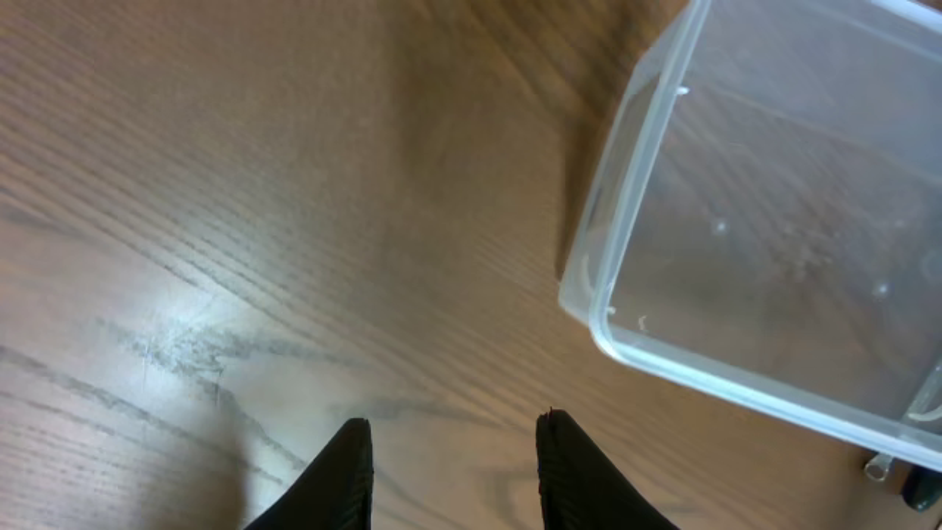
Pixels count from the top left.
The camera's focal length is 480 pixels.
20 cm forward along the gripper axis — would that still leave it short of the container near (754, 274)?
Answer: Yes
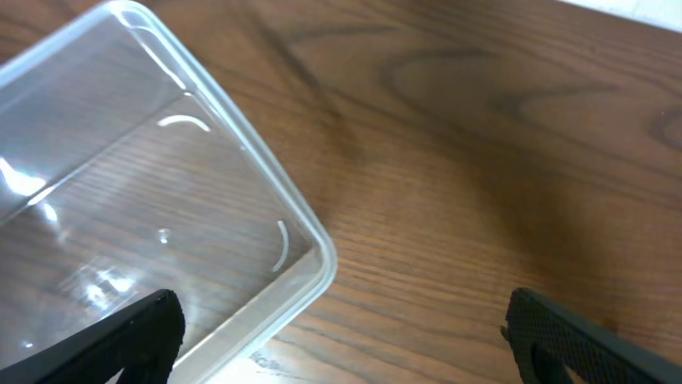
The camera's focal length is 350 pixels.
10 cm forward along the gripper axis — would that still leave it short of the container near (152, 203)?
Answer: Yes
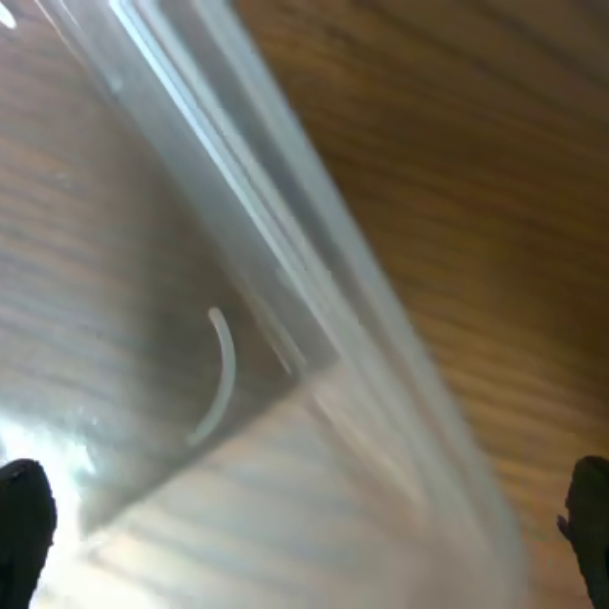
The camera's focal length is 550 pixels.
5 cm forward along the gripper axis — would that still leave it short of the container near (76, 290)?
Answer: Yes
